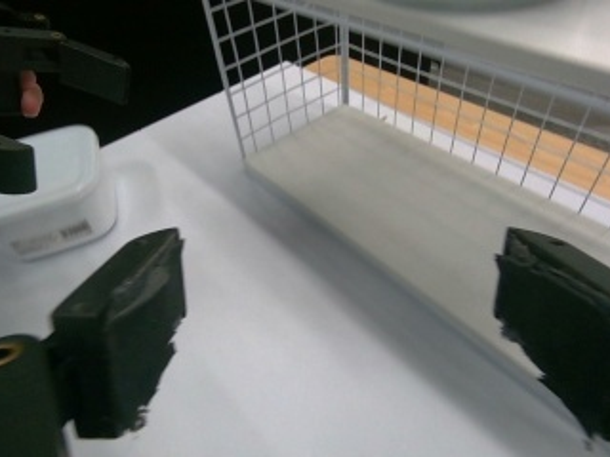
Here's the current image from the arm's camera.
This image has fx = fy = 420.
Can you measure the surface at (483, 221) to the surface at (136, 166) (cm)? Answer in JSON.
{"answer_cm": 37.9}
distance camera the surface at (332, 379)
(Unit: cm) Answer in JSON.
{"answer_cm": 28.4}
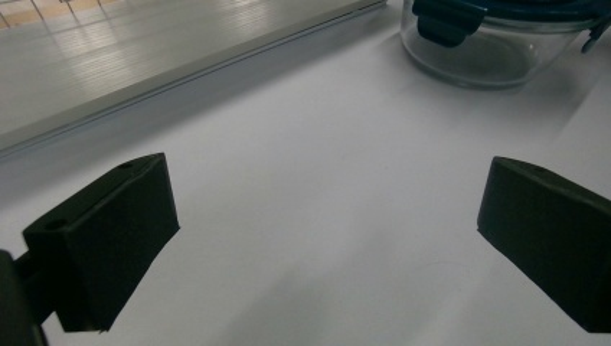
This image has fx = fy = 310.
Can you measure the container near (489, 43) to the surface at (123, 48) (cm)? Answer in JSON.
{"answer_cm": 31.4}
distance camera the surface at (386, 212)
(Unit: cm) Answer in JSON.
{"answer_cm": 17.2}
